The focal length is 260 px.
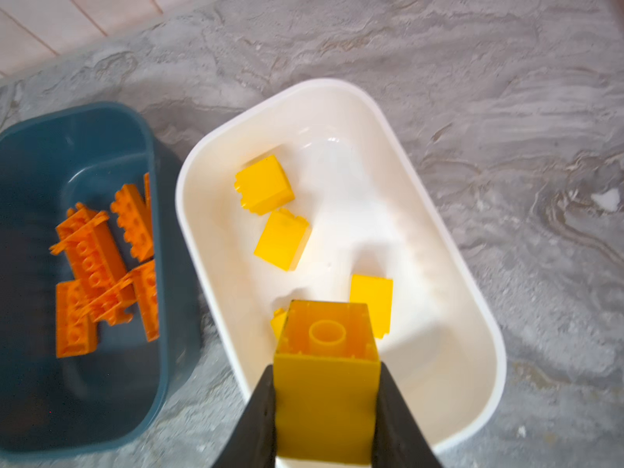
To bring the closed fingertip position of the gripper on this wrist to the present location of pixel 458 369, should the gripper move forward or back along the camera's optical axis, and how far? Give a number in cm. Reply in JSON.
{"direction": "forward", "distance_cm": 8.8}

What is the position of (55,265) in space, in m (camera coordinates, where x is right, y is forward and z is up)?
(-0.256, 0.268, -0.029)

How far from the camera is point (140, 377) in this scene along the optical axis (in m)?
0.251

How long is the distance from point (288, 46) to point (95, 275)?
0.282m

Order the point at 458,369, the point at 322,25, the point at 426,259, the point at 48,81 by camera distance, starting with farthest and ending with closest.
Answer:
the point at 48,81, the point at 322,25, the point at 426,259, the point at 458,369

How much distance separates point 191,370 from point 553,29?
1.453 feet

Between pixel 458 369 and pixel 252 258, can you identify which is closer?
pixel 458 369

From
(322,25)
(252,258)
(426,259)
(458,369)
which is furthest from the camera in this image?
(322,25)

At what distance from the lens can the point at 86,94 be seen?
301 mm

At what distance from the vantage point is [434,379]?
19.1 cm

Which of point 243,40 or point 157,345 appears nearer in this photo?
point 157,345

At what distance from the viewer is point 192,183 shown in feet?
0.674

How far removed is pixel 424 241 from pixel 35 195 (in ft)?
1.197

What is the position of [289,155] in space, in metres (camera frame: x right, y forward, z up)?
(-0.022, 0.250, 0.071)

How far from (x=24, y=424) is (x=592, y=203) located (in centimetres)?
49.4

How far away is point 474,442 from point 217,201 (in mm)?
284

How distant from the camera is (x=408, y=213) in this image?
0.699ft

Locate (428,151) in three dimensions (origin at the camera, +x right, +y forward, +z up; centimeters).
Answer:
(10.9, 24.1, 7.3)

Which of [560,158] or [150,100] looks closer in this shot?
[560,158]

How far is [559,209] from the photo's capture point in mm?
221

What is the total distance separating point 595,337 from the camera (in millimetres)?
207

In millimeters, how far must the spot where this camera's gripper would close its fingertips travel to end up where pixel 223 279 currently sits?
128

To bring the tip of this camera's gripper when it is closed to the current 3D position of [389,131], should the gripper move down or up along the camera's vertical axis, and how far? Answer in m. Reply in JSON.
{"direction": "up", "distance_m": 0.116}

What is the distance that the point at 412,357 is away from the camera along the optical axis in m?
0.217

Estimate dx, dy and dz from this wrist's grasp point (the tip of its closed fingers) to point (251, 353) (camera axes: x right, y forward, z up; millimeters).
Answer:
(-44, 94, -31)

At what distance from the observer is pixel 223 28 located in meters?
0.286

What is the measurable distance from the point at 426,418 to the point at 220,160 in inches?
9.14
